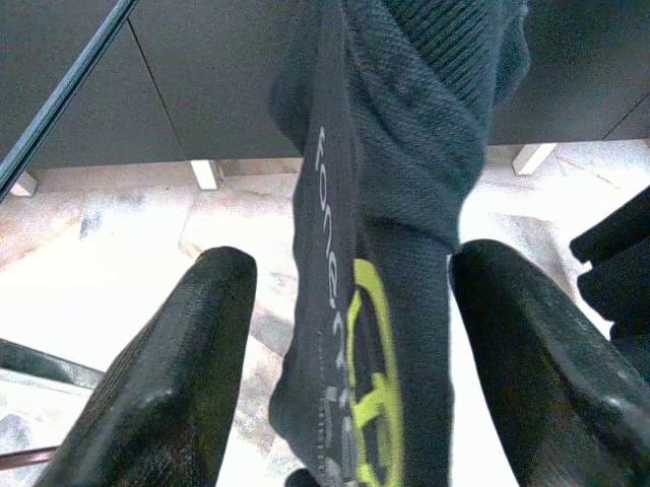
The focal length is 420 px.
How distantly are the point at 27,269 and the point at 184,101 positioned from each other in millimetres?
521

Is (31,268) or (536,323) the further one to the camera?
(31,268)

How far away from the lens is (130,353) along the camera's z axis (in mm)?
62

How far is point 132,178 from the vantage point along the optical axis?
34.27 inches

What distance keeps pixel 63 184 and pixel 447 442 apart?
99.0 cm

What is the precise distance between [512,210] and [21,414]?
3.297 ft

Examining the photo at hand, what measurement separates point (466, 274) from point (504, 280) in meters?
0.014

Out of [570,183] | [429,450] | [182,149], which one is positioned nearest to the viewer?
[429,450]

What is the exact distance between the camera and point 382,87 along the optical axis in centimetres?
6.8

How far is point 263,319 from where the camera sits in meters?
0.778

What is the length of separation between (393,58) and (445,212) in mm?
26

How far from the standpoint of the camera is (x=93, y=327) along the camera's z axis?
756 millimetres

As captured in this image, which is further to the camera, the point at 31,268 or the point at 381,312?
the point at 31,268

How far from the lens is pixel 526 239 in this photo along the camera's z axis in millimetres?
872

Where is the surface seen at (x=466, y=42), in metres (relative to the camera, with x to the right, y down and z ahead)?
(0.022, -0.032, 0.065)

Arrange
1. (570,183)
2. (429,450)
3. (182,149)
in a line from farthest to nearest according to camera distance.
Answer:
(570,183), (182,149), (429,450)

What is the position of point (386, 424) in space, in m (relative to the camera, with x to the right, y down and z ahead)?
(0.010, 0.032, 0.072)

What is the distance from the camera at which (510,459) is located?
0.240ft

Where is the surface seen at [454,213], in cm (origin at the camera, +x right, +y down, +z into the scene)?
(2.1, -0.5, 6.8)

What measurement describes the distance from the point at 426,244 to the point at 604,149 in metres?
1.119

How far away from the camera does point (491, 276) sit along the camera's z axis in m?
0.083

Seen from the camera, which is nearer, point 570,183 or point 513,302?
point 513,302

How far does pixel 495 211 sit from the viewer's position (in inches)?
35.19
